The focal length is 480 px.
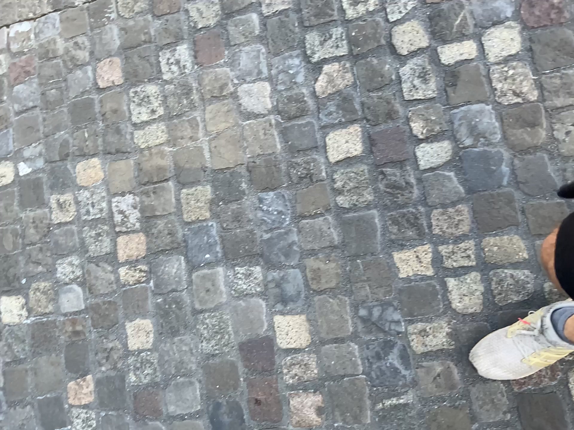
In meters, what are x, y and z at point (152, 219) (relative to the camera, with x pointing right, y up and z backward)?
(-0.37, -0.02, -1.34)

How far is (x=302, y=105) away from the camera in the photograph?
127 centimetres

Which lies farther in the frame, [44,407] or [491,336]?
[44,407]

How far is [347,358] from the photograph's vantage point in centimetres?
115

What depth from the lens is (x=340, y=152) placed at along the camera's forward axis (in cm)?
122

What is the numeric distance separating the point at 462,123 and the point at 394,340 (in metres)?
0.55

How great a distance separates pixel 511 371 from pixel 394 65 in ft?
2.55

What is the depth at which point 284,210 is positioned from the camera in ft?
4.06

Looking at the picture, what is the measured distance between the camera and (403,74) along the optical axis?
3.97 feet

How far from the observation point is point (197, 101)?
1.35 metres

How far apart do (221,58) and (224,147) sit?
0.26 metres

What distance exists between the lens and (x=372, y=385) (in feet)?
3.71

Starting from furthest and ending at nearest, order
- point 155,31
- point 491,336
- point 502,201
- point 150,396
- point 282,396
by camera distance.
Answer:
point 155,31 > point 150,396 > point 282,396 > point 502,201 > point 491,336

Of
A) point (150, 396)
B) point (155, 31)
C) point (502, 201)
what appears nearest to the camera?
point (502, 201)

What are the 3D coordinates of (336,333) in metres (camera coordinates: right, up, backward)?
(0.12, -0.29, -1.17)

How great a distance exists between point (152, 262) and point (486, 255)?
86 centimetres

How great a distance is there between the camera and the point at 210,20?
1.37m

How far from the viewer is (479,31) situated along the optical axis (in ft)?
3.86

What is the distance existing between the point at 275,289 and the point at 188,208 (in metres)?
0.33

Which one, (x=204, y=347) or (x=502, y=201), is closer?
(x=502, y=201)

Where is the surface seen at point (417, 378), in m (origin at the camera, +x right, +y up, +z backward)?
(0.31, -0.38, -1.11)

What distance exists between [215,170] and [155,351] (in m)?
0.52
